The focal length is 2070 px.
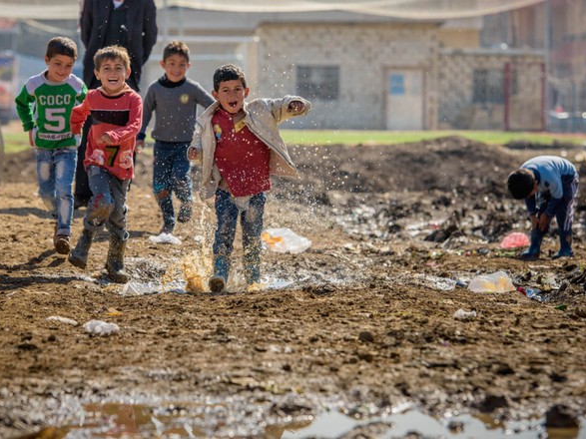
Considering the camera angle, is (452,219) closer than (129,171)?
No

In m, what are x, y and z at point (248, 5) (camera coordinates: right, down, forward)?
(-1.07, -5.08, 48.97)

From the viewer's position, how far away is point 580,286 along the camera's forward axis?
50.8 feet

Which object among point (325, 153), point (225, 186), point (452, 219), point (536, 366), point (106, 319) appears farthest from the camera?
point (325, 153)

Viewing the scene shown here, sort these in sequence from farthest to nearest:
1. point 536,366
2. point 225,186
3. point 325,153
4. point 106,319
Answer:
point 325,153
point 225,186
point 106,319
point 536,366

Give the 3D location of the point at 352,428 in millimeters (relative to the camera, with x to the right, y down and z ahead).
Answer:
(250, 873, 8625)

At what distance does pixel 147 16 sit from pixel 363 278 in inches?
195

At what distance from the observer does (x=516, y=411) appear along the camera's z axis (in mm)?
8970

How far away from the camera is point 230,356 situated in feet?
34.2

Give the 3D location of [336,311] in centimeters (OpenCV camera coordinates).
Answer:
(27, 56, 1256)

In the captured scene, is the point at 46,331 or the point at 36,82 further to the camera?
the point at 36,82

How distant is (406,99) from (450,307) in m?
63.5

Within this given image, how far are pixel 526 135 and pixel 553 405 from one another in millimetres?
53230

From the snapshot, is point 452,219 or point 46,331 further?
point 452,219

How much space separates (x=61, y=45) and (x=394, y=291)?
13.5ft

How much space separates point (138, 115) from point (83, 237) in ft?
3.34

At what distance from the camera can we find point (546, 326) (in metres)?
11.6

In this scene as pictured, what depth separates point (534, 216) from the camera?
62.6 feet

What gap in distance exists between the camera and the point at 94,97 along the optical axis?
1511 centimetres

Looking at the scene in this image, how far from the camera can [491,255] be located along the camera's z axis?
1943 cm

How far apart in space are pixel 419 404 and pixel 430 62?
68744mm

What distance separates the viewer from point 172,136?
1959 centimetres

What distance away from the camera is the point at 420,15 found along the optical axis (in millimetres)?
51111
